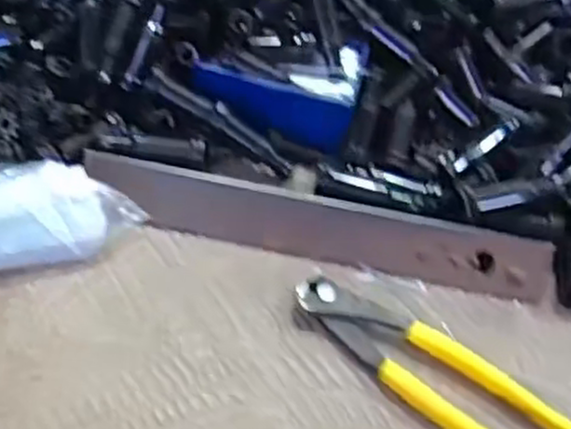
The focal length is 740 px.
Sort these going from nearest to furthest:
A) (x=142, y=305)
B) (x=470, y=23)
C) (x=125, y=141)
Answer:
(x=142, y=305) < (x=125, y=141) < (x=470, y=23)

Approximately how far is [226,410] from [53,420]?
0.290 feet

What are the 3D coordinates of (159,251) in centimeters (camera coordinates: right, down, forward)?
(-7.6, 2.2, 43.7)

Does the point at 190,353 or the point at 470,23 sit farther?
the point at 470,23

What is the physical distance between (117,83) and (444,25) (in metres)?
0.229

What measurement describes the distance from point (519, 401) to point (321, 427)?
0.107 meters

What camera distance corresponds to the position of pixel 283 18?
51.1 centimetres

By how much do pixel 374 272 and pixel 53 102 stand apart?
0.231 metres

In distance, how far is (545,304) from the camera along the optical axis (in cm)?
46.5

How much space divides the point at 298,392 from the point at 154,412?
0.077m

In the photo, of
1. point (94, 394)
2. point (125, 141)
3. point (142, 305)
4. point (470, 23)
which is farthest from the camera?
point (470, 23)

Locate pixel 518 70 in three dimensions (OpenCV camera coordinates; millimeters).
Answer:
(161, -101, 547)

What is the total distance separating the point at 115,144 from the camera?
462 mm

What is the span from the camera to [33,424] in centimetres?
35.7

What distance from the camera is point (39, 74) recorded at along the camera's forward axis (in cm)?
49.5

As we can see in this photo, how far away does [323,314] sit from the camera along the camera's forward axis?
42.3 centimetres

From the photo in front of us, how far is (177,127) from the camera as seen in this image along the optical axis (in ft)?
1.664

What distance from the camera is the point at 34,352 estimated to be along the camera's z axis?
384 millimetres

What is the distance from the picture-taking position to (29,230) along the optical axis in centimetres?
40.2

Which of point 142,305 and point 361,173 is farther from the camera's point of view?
point 361,173

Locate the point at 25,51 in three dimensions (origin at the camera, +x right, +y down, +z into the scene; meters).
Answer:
(-0.181, -0.113, 0.500)

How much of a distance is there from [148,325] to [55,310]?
0.053 meters

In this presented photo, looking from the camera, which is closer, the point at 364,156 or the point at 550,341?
the point at 550,341
